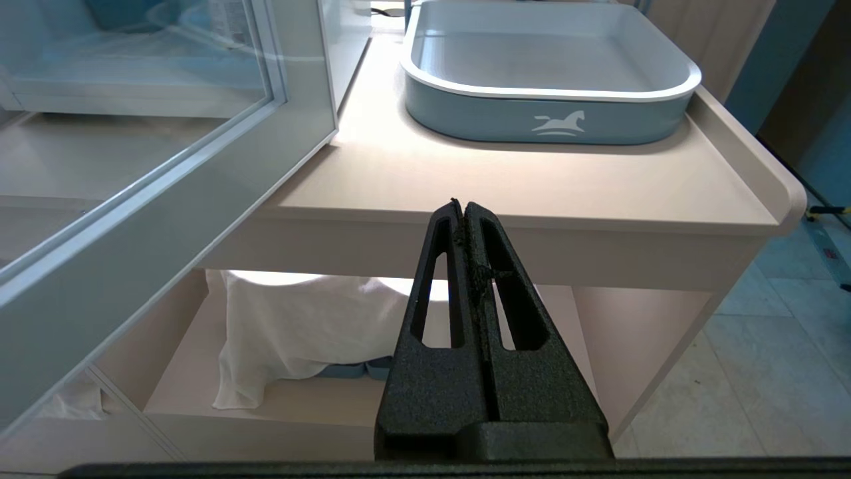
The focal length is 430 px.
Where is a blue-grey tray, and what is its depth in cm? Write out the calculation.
Position in the image: (552, 120)
Edge pixels: (404, 68), (700, 76)
Span in the image = √((700 − 404)² + (76 − 68)²) = 296 px
Actual span ≈ 32.6 cm
Distance = focal length × actual span / span in the image = 430 × 32.6 / 296 = 47.4 cm
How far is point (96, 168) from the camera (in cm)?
42.6
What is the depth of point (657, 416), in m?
1.163
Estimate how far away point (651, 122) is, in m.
0.458
